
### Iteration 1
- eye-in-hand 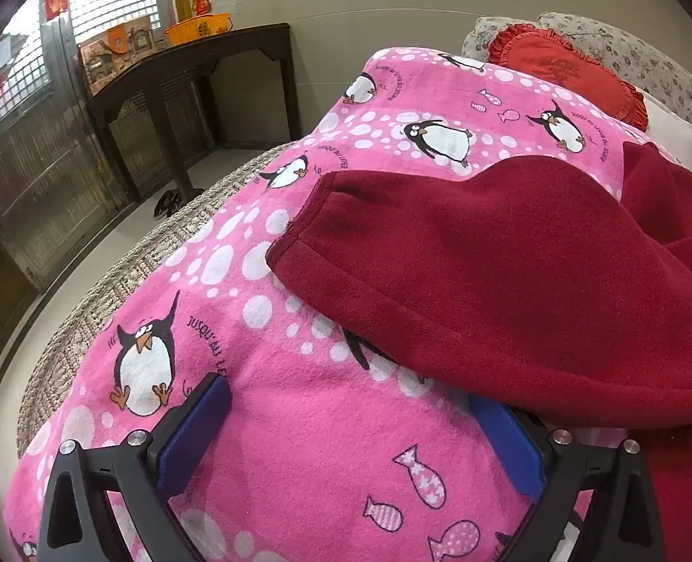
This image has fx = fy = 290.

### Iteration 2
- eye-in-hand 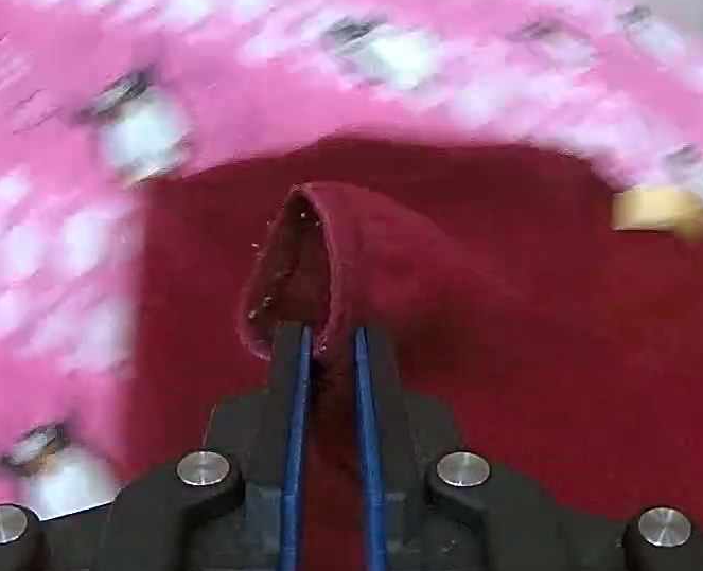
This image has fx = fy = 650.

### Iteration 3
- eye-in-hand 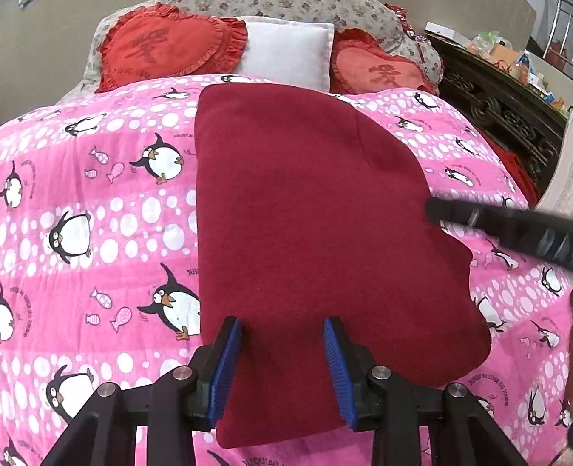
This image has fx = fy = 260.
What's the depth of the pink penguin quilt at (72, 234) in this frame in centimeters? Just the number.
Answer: 17.6
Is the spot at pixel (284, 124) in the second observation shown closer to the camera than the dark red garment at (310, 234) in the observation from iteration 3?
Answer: No.
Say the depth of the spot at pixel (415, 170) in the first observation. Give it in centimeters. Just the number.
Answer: 16.6
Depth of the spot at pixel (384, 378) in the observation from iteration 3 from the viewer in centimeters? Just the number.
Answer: 6.5
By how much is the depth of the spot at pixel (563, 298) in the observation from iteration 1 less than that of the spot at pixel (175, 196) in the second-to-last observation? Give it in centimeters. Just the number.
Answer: 14.0
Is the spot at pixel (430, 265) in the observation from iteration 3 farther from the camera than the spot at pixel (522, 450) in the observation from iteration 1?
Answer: Yes.
